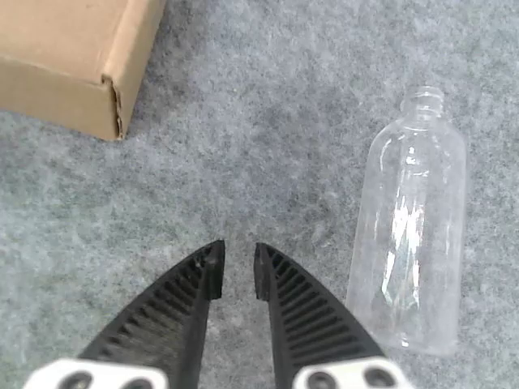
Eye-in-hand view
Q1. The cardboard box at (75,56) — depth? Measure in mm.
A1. 100mm

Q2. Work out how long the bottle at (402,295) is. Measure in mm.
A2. 132mm

